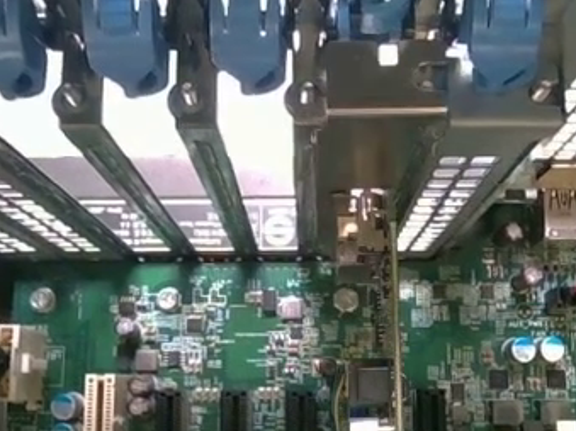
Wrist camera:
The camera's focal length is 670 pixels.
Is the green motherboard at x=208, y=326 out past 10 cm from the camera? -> yes
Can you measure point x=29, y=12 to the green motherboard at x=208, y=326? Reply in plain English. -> Roughly 12.8 cm.
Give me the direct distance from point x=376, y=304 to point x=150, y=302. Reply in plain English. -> Close to 7.5 cm.
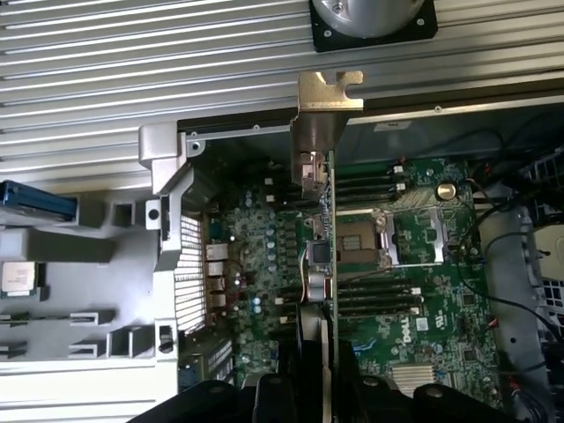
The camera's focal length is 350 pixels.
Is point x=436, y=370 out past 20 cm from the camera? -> yes
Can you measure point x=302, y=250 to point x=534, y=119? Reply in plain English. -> Roughly 25.1 cm.
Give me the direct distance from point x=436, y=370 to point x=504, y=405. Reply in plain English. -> Close to 7.6 cm.
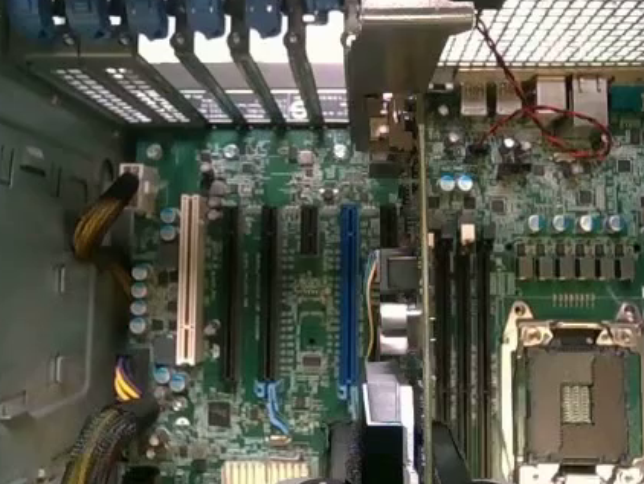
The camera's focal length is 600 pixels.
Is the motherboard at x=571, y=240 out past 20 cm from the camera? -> yes
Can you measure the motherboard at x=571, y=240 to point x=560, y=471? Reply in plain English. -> Roughly 11.7 cm.
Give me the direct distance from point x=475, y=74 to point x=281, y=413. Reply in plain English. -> Close to 19.7 cm.
